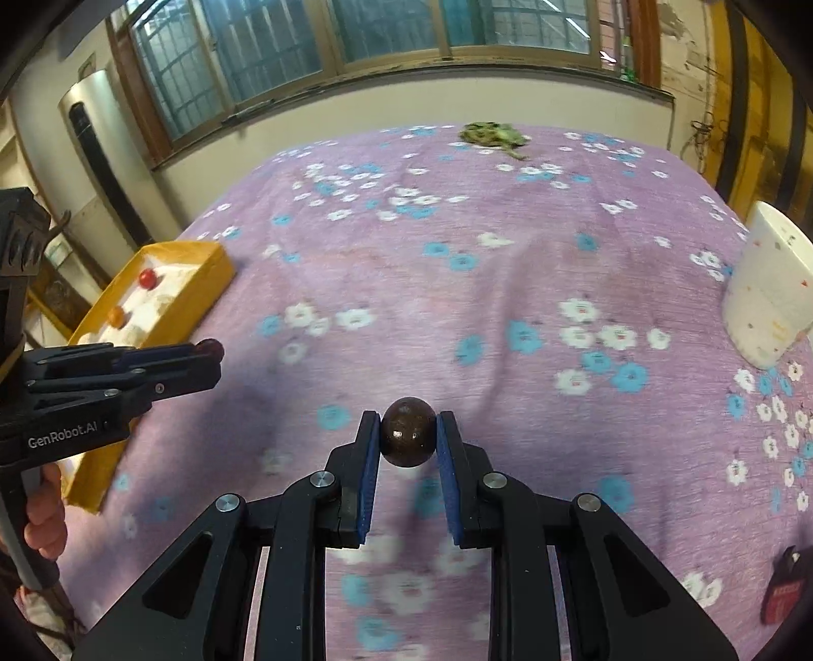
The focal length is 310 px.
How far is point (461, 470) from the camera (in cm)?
8.2
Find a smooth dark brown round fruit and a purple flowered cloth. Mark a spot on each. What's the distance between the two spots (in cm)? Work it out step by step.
Smooth dark brown round fruit: pixel (407, 439), depth ~ 11.1 cm
Purple flowered cloth: pixel (543, 297), depth ~ 20.3 cm
Offset across the image ~ 11.7 cm
Depth offset = 20.3 - 11.1 = 9.2 cm
Distance = sqrt(offset across the image**2 + depth offset**2) = sqrt(11.7**2 + 9.2**2) = 14.9 cm
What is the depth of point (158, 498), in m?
0.153
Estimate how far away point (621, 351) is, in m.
0.164
